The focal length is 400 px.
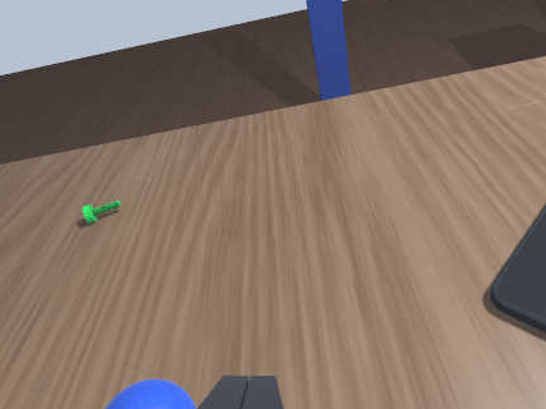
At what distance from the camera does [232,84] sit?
2.756 meters

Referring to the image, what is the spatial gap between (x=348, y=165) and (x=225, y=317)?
0.159 meters

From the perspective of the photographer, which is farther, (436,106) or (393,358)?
(436,106)

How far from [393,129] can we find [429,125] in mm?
30

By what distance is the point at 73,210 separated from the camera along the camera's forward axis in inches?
13.88

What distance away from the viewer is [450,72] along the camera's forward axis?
219.8 cm

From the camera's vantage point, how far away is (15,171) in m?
0.444

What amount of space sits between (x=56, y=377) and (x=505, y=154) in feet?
1.051

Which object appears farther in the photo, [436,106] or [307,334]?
[436,106]

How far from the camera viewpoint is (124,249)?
29.3 centimetres

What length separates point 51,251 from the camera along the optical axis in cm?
31.0

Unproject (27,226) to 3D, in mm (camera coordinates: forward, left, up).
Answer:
(346, 208, -19)

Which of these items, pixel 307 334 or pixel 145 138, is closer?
pixel 307 334

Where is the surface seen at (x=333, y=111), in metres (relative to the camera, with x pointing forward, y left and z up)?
(0.402, -0.061, 0.094)

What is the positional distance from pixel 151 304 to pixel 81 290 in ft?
0.190

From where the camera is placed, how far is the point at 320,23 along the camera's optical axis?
5.383ft

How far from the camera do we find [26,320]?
0.257 meters

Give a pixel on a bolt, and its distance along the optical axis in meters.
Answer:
[93, 212], 0.326 meters
